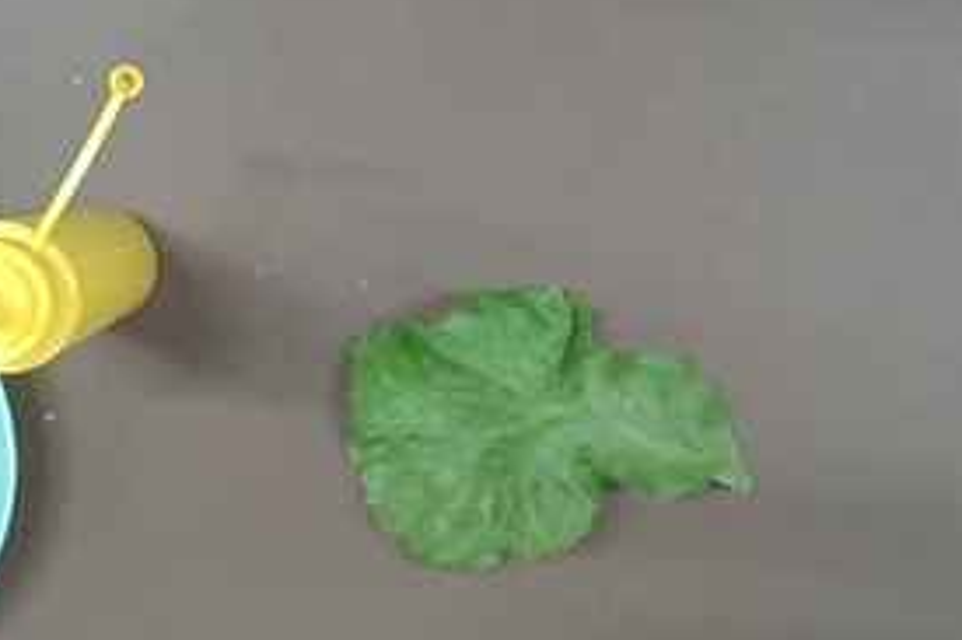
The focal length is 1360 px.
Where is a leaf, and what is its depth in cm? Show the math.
Position in the image: (498, 428)
Endpoints: (361, 473), (692, 371)
Size in pixels = sqrt((692 - 361)**2 + (473 - 371)**2) = 346 px
True size ~ 14.3 cm
Depth = focal length * true size / size in pixels = 1360 * 14.3 / 346 = 56.2 cm
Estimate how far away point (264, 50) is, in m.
0.549
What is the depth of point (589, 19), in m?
0.550
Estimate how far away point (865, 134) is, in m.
0.557
